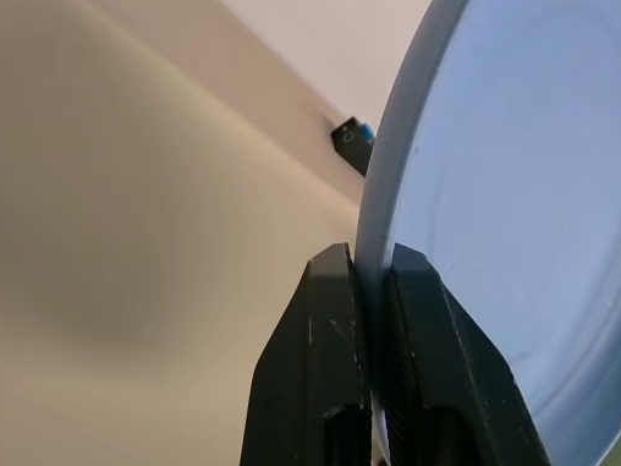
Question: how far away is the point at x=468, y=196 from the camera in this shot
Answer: about 0.122 m

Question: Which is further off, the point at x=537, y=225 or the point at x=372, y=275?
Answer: the point at x=537, y=225

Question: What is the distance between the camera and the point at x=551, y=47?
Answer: about 0.127 m

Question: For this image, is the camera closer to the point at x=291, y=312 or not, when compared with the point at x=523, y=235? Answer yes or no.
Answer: yes

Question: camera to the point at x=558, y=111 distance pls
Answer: about 0.138 m

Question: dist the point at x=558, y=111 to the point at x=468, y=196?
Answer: about 0.044 m

